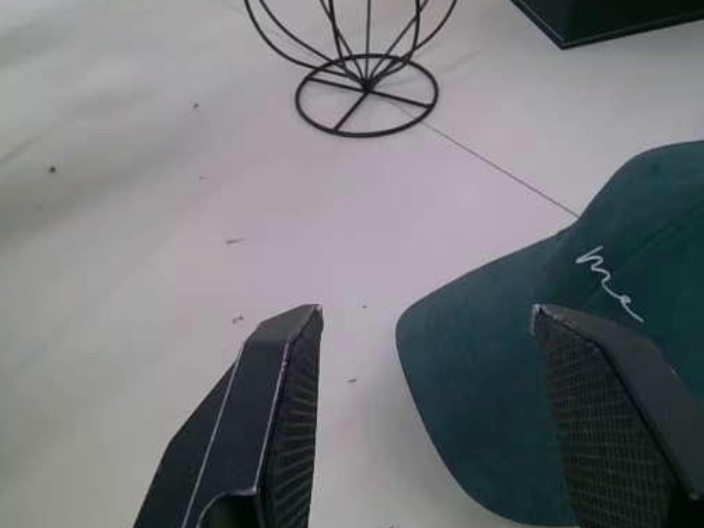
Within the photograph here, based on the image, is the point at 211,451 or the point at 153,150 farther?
the point at 153,150

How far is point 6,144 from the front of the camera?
471 mm

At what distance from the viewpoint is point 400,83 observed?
502 millimetres

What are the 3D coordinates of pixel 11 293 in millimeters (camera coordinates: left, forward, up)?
(226, 363, -20)

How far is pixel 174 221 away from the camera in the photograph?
39.9 cm

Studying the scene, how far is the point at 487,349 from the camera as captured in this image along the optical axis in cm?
28.5

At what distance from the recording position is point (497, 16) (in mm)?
572

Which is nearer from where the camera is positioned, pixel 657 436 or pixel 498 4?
pixel 657 436

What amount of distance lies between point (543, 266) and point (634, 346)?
0.223 metres

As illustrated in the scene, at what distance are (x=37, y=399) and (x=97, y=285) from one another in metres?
0.084

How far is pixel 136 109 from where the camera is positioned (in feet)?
1.628

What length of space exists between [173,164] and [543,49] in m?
0.356

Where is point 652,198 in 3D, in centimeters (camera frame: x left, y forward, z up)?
(-13.5, 24.8, 3.0)

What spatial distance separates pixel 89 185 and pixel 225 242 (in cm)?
13.5

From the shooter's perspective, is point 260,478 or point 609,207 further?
point 609,207

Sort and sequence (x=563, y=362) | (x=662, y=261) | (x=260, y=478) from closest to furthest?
(x=260, y=478), (x=563, y=362), (x=662, y=261)

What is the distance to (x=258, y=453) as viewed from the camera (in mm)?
61

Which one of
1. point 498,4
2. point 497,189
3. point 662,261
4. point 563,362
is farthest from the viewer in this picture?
point 498,4

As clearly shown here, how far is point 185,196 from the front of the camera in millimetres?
417

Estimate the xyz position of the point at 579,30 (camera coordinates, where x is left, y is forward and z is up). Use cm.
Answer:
(-21.0, 51.4, 21.5)

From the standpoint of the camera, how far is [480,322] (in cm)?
29.7

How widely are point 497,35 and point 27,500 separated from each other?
0.537m

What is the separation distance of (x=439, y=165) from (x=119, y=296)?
9.76 inches
